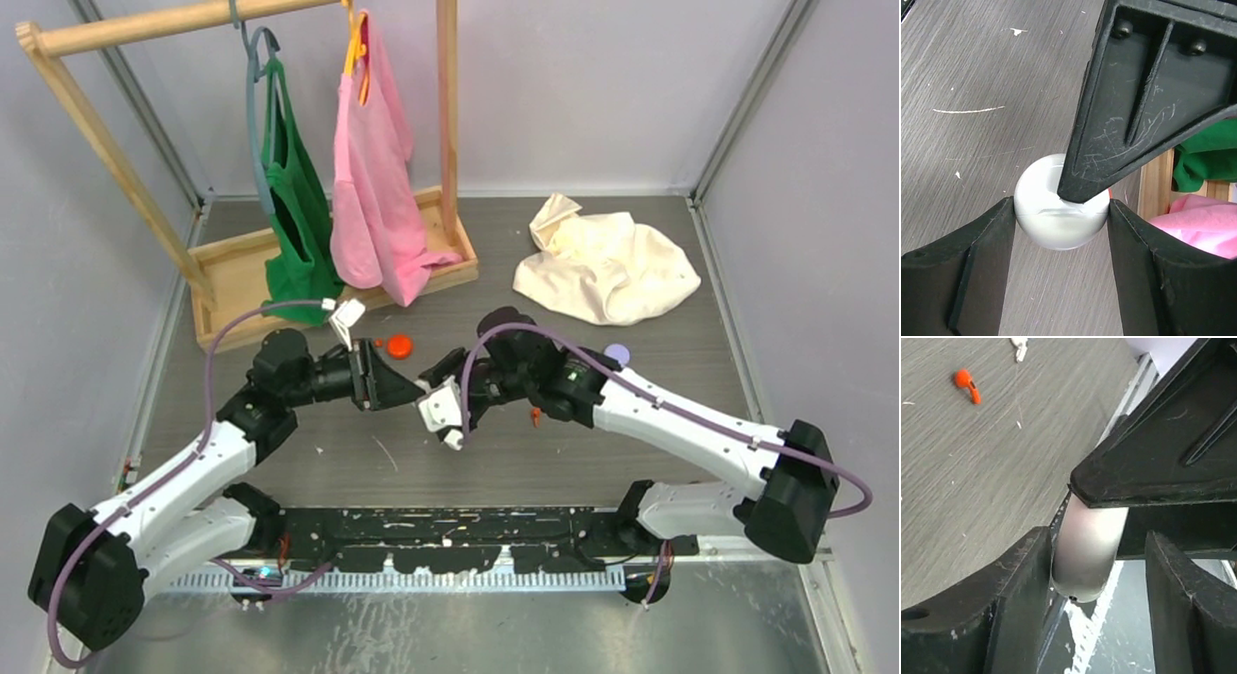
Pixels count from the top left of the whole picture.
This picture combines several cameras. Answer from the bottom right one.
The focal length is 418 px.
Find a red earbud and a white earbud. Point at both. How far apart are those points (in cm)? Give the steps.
Red earbud: pixel (966, 383), depth ≈ 36.5 cm
White earbud: pixel (1018, 342), depth ≈ 44.4 cm
Gap in the image plane ≈ 7.1 cm
Depth gap = 44.4 - 36.5 = 7.9 cm
Straight-line distance = √(gap in the image plane² + depth gap²) = √(7.1² + 7.9²) = 10.6 cm
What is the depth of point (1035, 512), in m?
0.419
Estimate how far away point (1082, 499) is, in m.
0.130
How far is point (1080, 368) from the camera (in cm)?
55.6
